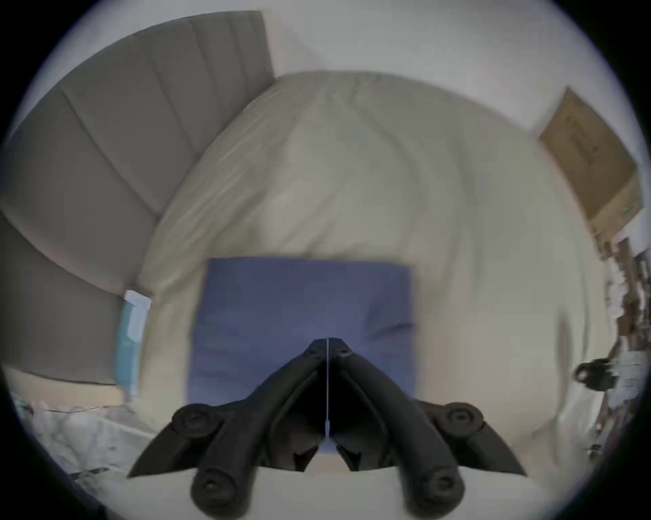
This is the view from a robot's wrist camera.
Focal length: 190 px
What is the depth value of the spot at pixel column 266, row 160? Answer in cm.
About 30.0 centimetres.
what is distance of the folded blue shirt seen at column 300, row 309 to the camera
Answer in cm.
About 19.7 centimetres.
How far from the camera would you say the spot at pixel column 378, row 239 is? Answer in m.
About 0.241 metres.
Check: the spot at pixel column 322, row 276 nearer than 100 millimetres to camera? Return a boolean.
False
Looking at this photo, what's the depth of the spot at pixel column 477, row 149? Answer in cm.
About 36.9 centimetres.
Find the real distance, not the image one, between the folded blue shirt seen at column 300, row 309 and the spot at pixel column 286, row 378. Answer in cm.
About 12.9 centimetres.
